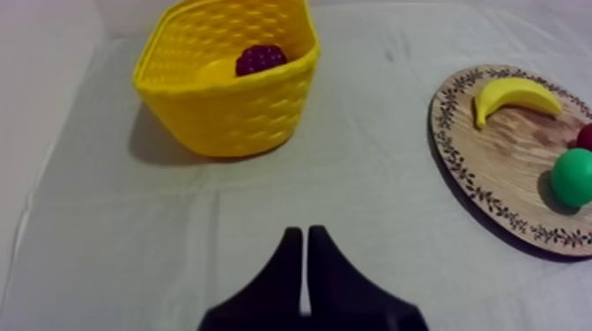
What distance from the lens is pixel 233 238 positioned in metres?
0.318

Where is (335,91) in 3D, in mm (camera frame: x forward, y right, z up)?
(443, 52, 101)

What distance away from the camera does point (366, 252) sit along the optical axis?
30.1 cm

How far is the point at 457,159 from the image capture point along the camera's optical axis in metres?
0.349

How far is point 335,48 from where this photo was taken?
510mm

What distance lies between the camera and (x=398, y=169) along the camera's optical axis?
0.358m

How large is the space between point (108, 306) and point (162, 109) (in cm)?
20.2

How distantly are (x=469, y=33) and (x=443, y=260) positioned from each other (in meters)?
0.455

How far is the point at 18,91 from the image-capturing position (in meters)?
0.350

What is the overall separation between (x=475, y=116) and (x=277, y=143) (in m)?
0.256

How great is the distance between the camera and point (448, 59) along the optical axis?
1.588 ft

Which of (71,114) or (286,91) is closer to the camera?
(286,91)

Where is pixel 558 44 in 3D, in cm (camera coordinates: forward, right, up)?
(52.3, 55.2, 26.1)

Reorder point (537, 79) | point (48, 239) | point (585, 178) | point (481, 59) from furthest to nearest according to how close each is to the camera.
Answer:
point (481, 59), point (537, 79), point (48, 239), point (585, 178)

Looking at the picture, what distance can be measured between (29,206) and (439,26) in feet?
2.373

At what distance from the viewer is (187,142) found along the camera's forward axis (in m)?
0.359

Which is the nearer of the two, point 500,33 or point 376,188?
point 376,188

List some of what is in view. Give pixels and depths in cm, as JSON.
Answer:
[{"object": "yellow basket", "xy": [229, 114], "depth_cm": 31.5}]
